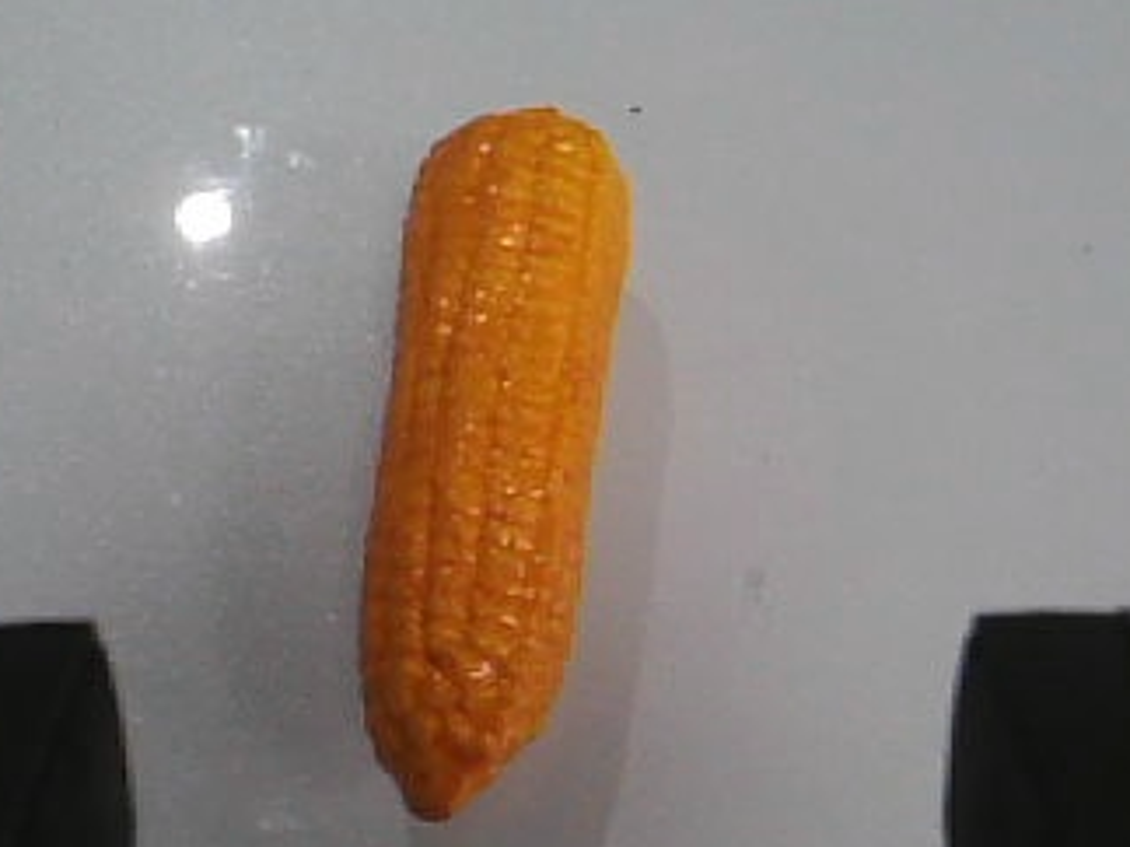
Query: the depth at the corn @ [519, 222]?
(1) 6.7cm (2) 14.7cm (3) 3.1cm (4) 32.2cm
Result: 4
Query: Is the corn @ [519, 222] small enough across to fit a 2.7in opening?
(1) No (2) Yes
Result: 2
